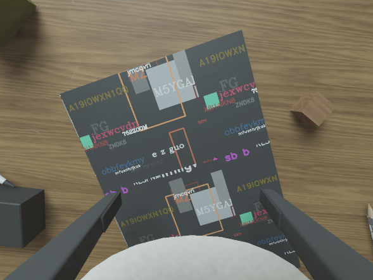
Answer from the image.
<question>The book seen at 183,146 or the spot at pixel 120,235, which one's closer? Answer in a sentence.</question>
<answer>In this photo, of the spot at pixel 120,235 and the book seen at 183,146, the one closer to the camera is the book seen at 183,146.</answer>
<question>What's the depth of the spot at pixel 355,134 in this frame? Answer in a sentence.</question>
<answer>The z-distance from the camera to the spot at pixel 355,134 is 17.7 centimeters.</answer>
<question>Depth reading at the spot at pixel 319,88? Answer in a sentence.</question>
<answer>In camera coordinates, the spot at pixel 319,88 has a depth of 17.0 centimeters.</answer>
<question>How far is it from the book seen at 183,146 over to the spot at pixel 120,235? Answer in a sentence.</question>
<answer>From the book seen at 183,146 to the spot at pixel 120,235 it is 11.2 centimeters.</answer>
